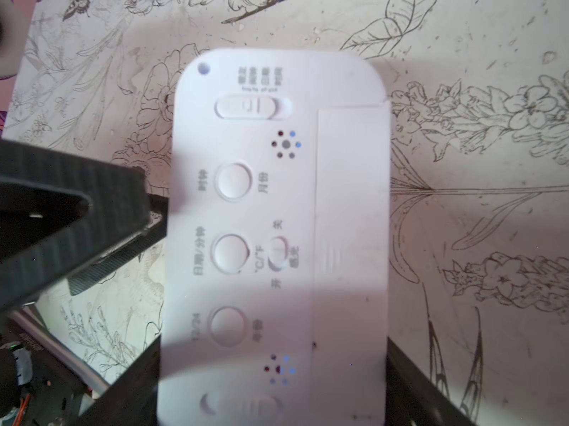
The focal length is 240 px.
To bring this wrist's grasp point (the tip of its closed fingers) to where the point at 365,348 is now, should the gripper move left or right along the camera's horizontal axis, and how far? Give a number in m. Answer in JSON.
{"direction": "right", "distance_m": 0.031}

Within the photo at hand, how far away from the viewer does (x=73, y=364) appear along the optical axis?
0.777 ft

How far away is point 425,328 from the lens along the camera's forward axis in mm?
141

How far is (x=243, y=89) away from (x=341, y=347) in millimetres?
86

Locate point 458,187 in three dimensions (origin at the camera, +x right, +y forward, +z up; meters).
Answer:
(0.098, 0.143, 0.014)

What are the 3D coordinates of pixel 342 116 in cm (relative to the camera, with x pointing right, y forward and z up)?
(1.9, 8.1, 3.0)

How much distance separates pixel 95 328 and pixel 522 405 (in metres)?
0.324

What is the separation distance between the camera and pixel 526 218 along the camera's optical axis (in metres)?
0.132

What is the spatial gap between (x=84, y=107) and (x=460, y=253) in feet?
1.304

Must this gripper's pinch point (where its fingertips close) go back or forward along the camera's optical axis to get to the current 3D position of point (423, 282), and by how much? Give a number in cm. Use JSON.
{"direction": "forward", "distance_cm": 4.8}

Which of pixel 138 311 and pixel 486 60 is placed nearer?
pixel 486 60

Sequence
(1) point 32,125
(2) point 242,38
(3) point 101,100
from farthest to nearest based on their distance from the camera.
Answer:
1. (1) point 32,125
2. (3) point 101,100
3. (2) point 242,38

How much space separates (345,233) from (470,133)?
4.65 inches

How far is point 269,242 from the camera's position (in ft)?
0.260

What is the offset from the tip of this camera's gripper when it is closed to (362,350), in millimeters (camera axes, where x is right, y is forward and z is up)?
(30, -16, 8)

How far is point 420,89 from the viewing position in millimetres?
155

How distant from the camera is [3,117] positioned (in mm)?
403

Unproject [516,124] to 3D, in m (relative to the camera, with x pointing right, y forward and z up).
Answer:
(0.125, 0.137, 0.045)

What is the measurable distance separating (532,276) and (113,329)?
12.36 inches

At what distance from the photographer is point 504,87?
14.1 centimetres

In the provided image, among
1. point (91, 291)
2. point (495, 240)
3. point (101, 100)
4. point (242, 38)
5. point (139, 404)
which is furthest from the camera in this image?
point (101, 100)

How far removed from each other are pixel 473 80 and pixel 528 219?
0.078 metres

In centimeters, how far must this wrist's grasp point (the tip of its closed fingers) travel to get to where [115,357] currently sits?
21.3

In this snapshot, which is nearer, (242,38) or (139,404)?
(139,404)

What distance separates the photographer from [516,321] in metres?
0.129

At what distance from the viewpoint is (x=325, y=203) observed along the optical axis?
0.080m

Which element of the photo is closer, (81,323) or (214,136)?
(214,136)
